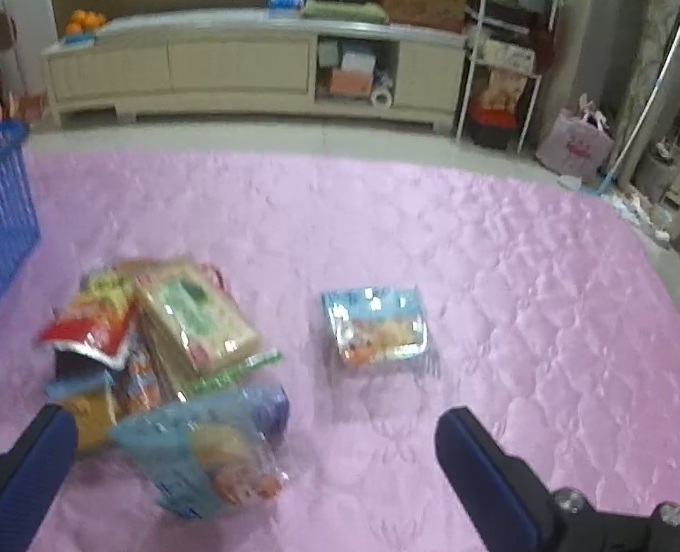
> Of the metal shelf rack at 506,42 and point 189,330, which is a longer way from the camera?
The metal shelf rack at 506,42.
> Say the depth of the pink quilted tablecloth at 498,300. Roughly is fine.
0.4m.
> How distant is the metal shelf rack at 506,42 from point 107,88? Roughly is fine.
1.5m.
> Check whether point 329,462 lies at a greater depth than the cream sideboard at 247,63. True or false?
False.
> Which sits in front relative to the camera, point 503,63 or point 530,300?
Point 530,300.
> Give me the range from the camera to point 393,33. Roughly is fine.
1.3m.
> Range to point 560,102? Roughly is fine.
1.4m.
> Tell me the distance between the camera and point 107,88. Roughly is fine.
1.3m.
